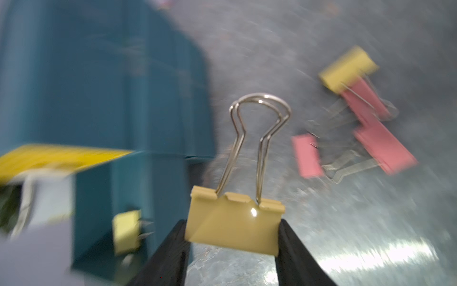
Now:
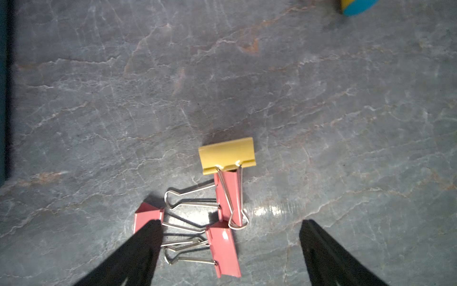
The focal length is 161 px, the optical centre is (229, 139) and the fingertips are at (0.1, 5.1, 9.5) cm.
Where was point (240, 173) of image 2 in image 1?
[367, 80]
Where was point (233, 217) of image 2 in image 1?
[380, 113]
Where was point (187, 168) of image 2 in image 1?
[315, 101]
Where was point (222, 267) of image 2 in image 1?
[389, 161]
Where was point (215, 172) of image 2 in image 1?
[342, 90]
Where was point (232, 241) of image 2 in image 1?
[389, 132]
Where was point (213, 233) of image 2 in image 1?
[366, 135]
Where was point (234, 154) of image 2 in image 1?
[352, 66]
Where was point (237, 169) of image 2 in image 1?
[363, 78]
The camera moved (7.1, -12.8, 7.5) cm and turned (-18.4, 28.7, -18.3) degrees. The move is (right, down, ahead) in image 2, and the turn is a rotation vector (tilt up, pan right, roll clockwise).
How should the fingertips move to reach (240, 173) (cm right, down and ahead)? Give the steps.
In image 1: (367, 80)
Lens distortion: small
With the camera's turn undone = (367, 80) rotated by (18.4, -28.7, 18.3) degrees = (288, 69)
Disparity in y = 69 - 173 = -104 px
Pixels from centre = 69 - 139 = -70 px
Depth = (focal length · move down - pixels from centre · move ahead) / disparity = (161 · (-12.8) - (-70) · 7.5) / (-104) = (-2060.8 - (-525)) / (-104) = -1535.8 / (-104) = 14.8 cm
Right of the camera = (x - centre x) · depth / focal length = (240 - 229) · 14.8 / 161 = 1.0 cm
Down from the camera = (y - centre y) · depth / focal length = (173 - 139) · 14.8 / 161 = 3.1 cm
Offset = (right, down, depth) - fingertips = (1.0, 3.1, 14.8) - (0.1, 5.1, 9.5) = (0.9, -2.0, 5.3) cm
Between the fingers? no
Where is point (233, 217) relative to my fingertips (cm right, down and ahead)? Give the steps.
In image 1: (380, 113)
Lens distortion: small
With the camera's turn undone = (380, 113) rotated by (18.4, -28.7, 18.3) degrees = (283, 99)
Disparity in y = 99 - 217 = -118 px
Pixels from centre = 99 - 139 = -40 px
Depth = (focal length · move down - pixels from centre · move ahead) / disparity = (161 · (-12.8) - (-40) · 7.5) / (-118) = (-2060.8 - (-300)) / (-118) = -1760.8 / (-118) = 14.9 cm
Right of the camera ≈ 0.4 cm
Down from the camera ≈ 6.7 cm
Offset = (right, down, depth) - fingertips = (0.4, 6.7, 14.9) - (0.1, 5.1, 9.5) = (0.3, 1.6, 5.4) cm
Between the fingers? no
